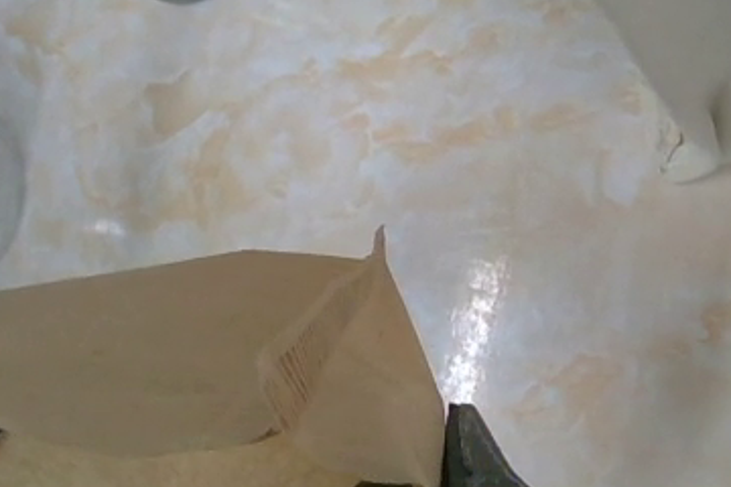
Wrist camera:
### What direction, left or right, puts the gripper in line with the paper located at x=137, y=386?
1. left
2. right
1

